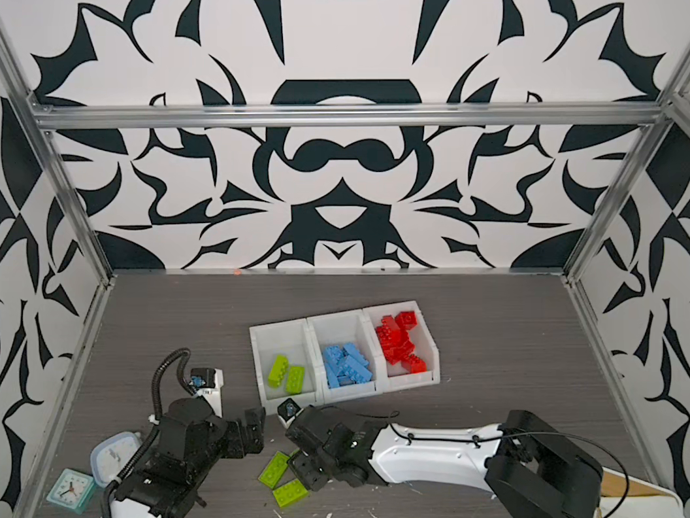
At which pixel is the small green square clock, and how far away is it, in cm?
(74, 488), 87.2 cm
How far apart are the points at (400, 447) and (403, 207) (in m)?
0.68
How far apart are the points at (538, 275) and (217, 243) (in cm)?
82.1
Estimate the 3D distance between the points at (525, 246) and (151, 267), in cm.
95.1
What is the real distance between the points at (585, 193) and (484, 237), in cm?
23.3
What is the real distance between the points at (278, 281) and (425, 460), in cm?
77.7
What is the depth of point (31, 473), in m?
0.96
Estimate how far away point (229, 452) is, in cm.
76.7
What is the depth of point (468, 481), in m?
0.56
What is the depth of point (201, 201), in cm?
112.7
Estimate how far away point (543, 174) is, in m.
1.09
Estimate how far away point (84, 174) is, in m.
1.06
